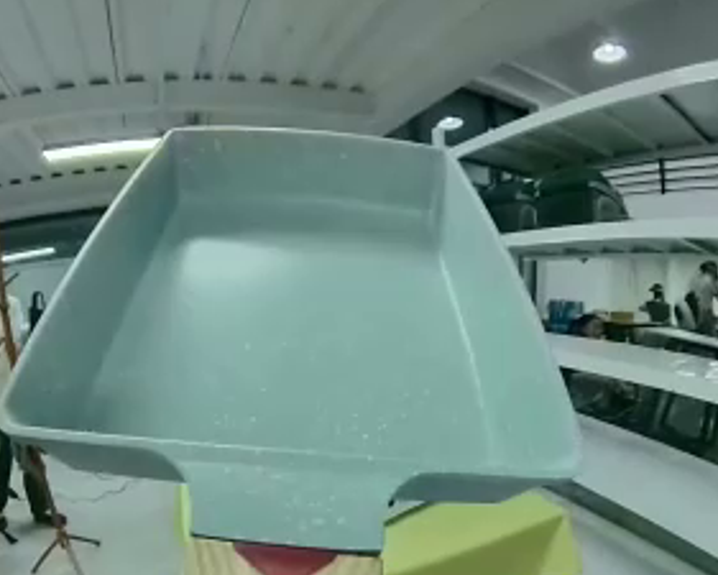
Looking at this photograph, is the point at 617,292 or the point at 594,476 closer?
the point at 594,476

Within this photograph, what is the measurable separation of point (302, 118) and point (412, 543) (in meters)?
3.79

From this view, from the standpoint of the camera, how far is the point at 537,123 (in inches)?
56.80

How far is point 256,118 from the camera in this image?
3626 mm

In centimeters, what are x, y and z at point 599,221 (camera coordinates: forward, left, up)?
(142.4, -87.5, 28.3)

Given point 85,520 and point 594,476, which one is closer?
point 594,476

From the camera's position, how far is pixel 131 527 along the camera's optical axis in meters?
1.67

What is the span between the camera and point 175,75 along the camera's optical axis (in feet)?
8.53

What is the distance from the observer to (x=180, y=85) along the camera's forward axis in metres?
2.64

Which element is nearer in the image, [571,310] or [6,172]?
[6,172]

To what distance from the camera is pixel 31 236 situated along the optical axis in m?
3.82

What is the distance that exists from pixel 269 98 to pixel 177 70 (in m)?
0.69

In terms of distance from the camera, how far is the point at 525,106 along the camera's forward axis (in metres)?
7.38

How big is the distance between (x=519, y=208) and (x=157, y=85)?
2.47 metres

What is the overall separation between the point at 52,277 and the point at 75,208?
2.879 ft

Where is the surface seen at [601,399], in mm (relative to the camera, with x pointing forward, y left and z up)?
(2918, -1997, -769)

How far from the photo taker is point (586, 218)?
1.44 metres

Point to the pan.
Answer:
(287,346)
